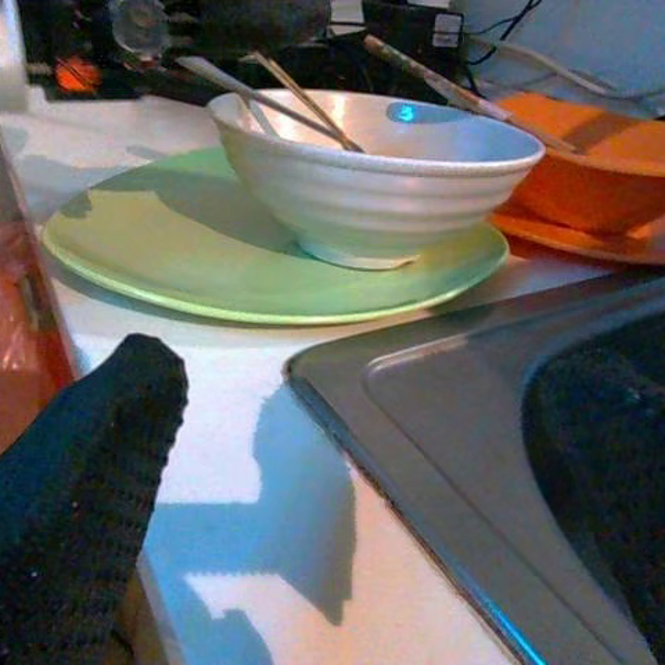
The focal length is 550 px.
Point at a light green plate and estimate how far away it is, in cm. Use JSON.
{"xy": [171, 234], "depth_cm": 28.5}
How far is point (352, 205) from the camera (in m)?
0.218
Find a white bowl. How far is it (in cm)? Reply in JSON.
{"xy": [290, 169], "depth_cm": 21.5}
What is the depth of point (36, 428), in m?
0.069
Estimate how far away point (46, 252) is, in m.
0.263
